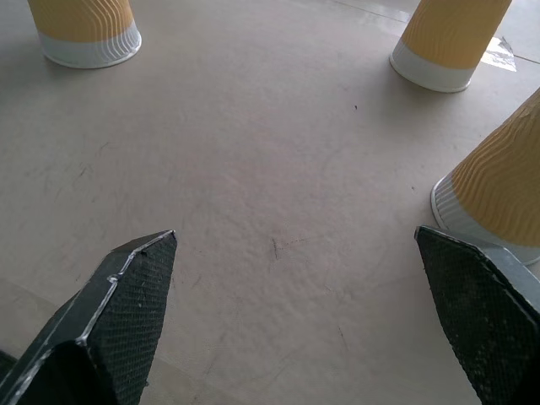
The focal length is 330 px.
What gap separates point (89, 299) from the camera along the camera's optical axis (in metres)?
0.06

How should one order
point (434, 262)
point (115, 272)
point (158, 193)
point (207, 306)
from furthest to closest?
point (158, 193), point (207, 306), point (434, 262), point (115, 272)

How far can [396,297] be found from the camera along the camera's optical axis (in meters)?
0.15

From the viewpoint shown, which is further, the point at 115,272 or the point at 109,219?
the point at 109,219

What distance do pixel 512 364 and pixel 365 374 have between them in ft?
0.27

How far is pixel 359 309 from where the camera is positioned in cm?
14.9

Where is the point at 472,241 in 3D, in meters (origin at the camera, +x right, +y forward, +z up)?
(0.049, 0.079, -0.009)

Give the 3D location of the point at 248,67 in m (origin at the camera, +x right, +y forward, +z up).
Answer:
(-0.013, 0.250, 0.101)

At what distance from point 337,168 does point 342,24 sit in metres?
0.18

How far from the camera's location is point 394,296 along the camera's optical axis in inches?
6.02

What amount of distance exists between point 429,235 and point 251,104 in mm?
163

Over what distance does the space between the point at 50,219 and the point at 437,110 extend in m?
0.26

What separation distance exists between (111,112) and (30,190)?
0.07m

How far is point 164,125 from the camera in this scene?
208 millimetres

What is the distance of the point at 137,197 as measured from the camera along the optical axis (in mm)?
175

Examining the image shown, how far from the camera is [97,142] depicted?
7.67 inches

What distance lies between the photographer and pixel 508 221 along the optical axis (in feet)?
0.55

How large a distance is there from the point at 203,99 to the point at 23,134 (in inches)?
4.33

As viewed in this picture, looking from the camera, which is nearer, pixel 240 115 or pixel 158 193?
pixel 158 193

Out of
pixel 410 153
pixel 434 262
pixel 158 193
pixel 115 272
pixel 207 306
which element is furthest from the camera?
pixel 410 153

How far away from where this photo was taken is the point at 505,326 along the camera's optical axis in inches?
2.51

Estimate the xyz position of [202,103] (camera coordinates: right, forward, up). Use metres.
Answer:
(-0.043, 0.223, 0.066)
